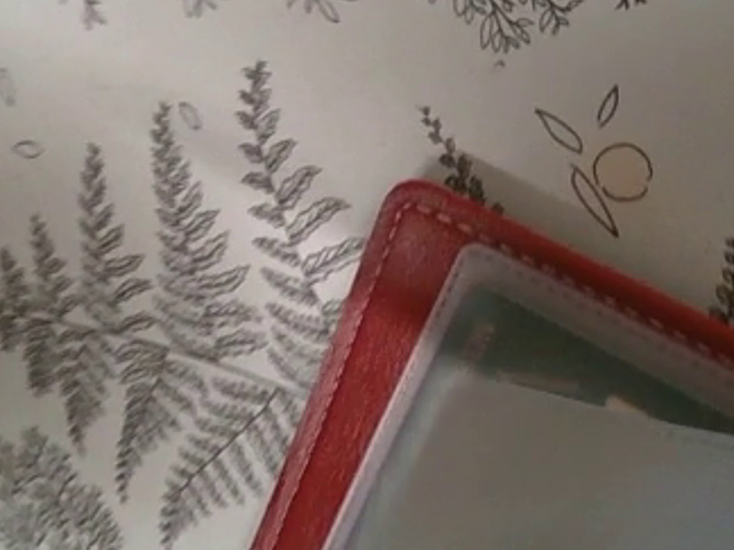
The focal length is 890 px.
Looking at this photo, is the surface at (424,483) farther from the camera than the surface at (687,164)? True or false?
true

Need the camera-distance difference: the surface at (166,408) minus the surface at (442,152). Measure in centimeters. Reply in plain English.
From the viewpoint, the surface at (166,408) is farther than the surface at (442,152) by approximately 3 centimeters.

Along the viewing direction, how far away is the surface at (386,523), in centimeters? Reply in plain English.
The scene depth at the surface at (386,523) is 14 centimeters.

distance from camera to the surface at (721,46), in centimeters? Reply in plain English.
The surface at (721,46) sits 11 centimeters from the camera.

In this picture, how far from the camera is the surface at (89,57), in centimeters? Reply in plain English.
From the viewpoint of this photo, the surface at (89,57) is 15 centimeters away.

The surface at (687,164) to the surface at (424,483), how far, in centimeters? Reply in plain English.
The surface at (424,483) lies at a distance from the surface at (687,164) of about 6 centimeters.

